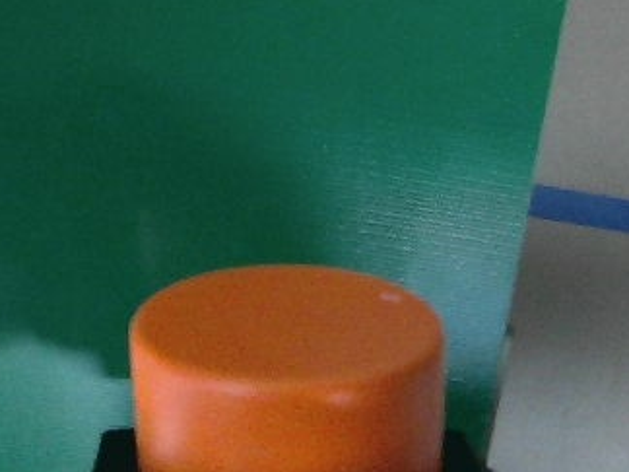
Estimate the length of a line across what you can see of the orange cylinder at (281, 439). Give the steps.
Real size ≈ 4.4 cm
Opposite edges: (138, 439), (439, 439)
Size in pixels = 439 - 138 = 301 px
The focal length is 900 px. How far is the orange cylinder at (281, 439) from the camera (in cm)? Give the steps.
Depth = focal length · real size / size in pixels = 900 · 4.4 / 301 = 13.2 cm
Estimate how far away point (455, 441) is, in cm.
14.9
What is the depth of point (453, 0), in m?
0.187
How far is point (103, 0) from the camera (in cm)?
18.1
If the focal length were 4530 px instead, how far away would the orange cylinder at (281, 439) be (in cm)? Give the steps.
Depth = focal length · real size / size in pixels = 4530 · 4.4 / 301 = 66.2 cm
